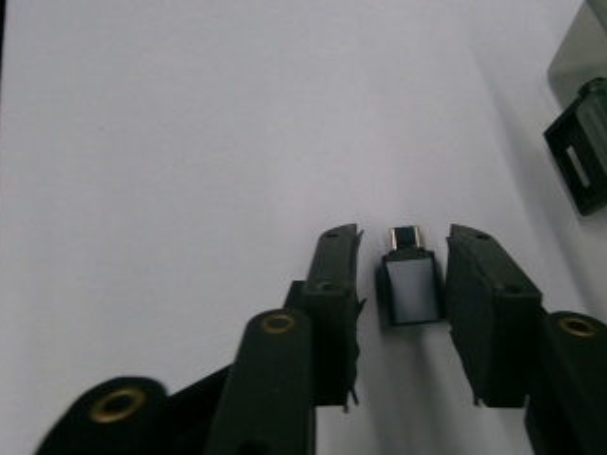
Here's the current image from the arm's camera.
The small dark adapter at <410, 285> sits 0.105 meters from the camera.
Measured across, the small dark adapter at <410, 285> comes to 0.014 meters.
